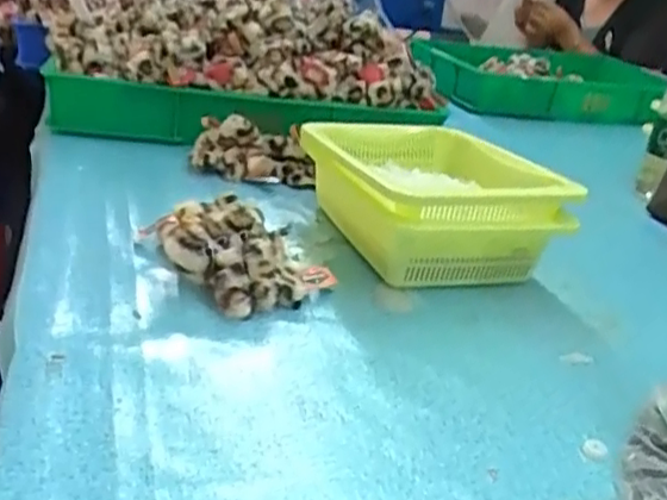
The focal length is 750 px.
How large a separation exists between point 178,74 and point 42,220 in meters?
0.28

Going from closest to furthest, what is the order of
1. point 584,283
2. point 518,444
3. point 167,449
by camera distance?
point 167,449
point 518,444
point 584,283

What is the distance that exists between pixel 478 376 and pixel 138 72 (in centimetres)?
57.6

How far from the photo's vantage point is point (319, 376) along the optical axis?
54.3cm

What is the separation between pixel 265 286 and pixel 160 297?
0.09 metres

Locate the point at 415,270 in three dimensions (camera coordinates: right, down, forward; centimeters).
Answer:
(7.3, 1.9, 67.2)

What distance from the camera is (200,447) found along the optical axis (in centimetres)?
46.3

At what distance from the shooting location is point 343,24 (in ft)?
3.31

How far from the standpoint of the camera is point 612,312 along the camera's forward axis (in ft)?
2.25

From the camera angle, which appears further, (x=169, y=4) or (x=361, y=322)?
(x=169, y=4)

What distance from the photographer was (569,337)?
0.66 metres

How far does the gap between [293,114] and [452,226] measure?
0.35 m

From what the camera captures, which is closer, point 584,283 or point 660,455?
point 660,455

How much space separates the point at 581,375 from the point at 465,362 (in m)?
0.09

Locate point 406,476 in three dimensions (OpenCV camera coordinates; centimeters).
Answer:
(4.6, 14.1, 46.2)

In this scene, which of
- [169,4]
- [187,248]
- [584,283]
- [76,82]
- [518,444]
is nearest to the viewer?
[518,444]

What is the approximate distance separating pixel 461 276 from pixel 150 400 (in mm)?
321

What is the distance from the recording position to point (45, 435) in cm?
44.7

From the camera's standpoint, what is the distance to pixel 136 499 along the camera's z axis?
41.5 cm

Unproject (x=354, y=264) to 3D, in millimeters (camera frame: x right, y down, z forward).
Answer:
(21, 15, 735)

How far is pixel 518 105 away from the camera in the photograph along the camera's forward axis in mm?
1365

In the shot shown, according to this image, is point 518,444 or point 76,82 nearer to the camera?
point 518,444

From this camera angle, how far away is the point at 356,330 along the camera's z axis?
0.62 meters
